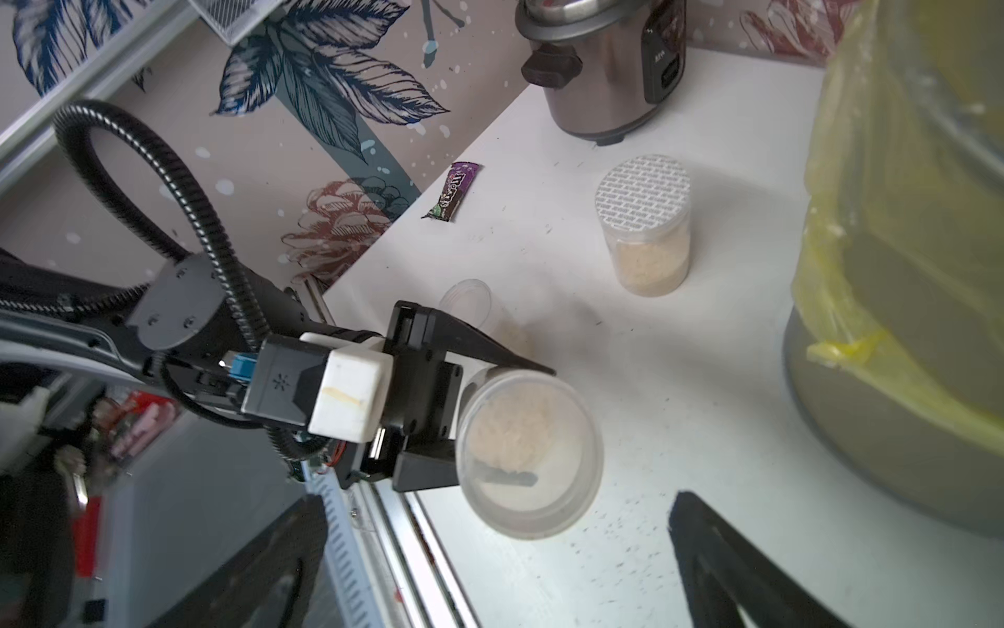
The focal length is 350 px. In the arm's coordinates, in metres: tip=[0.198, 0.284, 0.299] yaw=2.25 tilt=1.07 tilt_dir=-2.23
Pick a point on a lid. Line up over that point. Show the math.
Lid: at (529, 451)
Going straight down, the gripper lands at: (544, 519)
Gap right in the picture ≈ -0.001 m
Gap up in the picture ≈ 0.020 m
Picture right, in the arm's axes = (cos(yaw), sin(yaw)) = (cos(2.25), sin(2.25)) = (-0.628, 0.778)
Picture up, in the arm's axes = (-sin(yaw), cos(yaw)) = (-0.778, -0.628)
Move = gap right * picture right + gap up * picture up = -0.001 * (-0.628, 0.778) + 0.020 * (-0.778, -0.628) = (-0.015, -0.013) m
New position = tip + move = (0.198, 0.284) + (-0.015, -0.013) = (0.183, 0.271) m
Distance to move = sqrt((-0.015)^2 + (-0.013)^2) = 0.01985 m
Lined up to begin with (within 0.02 m)? 0.01985 < 0.02, so yes
